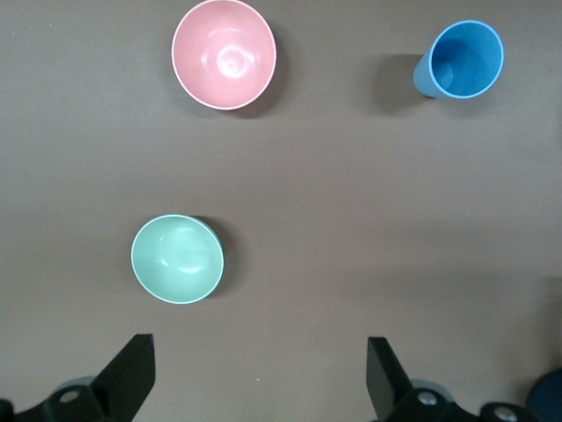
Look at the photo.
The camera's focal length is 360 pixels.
<question>Answer this for the image: the spot at (474,156) closer to the camera than the spot at (203,376)? (Y/N)</question>
<answer>Y</answer>
<question>What's the distance to the pale green bowl at (177,259) from the camera position? (in cm) Digits only.</question>
<answer>58.1</answer>
<question>In this picture, how far from the camera is the spot at (408,372)? (in cm) Digits only.</question>
<answer>59.2</answer>
<question>Distance from camera to the spot at (195,268): does it exceed 100cm? (Y/N)</question>
<answer>N</answer>
<question>So how far away from us is the spot at (344,132) in this picture? (in cm) Digits only.</question>
<answer>52.8</answer>
<question>Checking: how far is the spot at (344,132) from the pale green bowl at (177,259)? (in cm) Digits only.</question>
<answer>32.5</answer>
<question>31cm — is the spot at (331,316) closer than that to the camera? (Y/N)</question>
<answer>N</answer>
